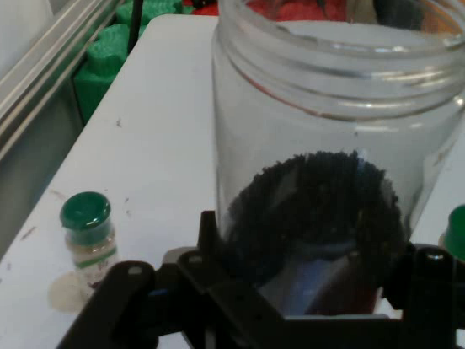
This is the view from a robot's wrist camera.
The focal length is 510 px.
The breadth of the green cap near <86, 212> is about 3.3 cm.
The camera depth at the green cap near <86, 212> is 37.2 cm.
